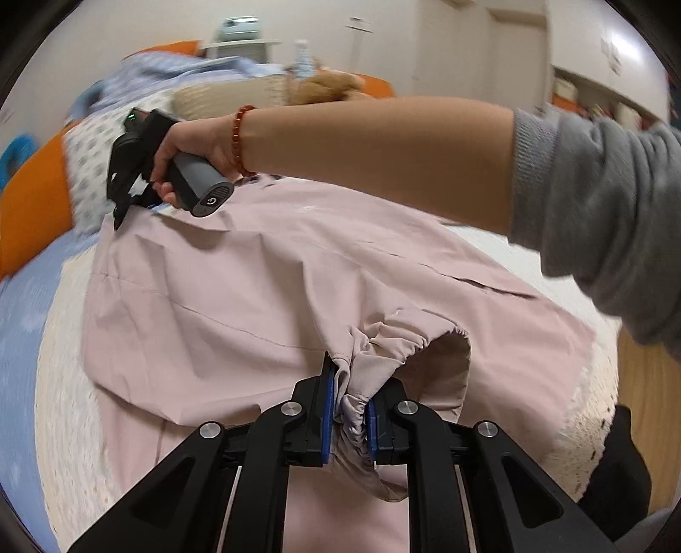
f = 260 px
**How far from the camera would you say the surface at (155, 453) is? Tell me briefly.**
About 16.5 centimetres from the camera.

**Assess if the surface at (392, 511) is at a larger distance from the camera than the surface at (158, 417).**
No

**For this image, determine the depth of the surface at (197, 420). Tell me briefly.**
Maybe 14.8 centimetres.

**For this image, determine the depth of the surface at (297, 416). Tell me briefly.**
The depth is 7.2 centimetres.

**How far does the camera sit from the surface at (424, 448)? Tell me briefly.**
It's about 5.8 centimetres away.

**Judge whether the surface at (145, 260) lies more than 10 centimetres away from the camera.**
Yes

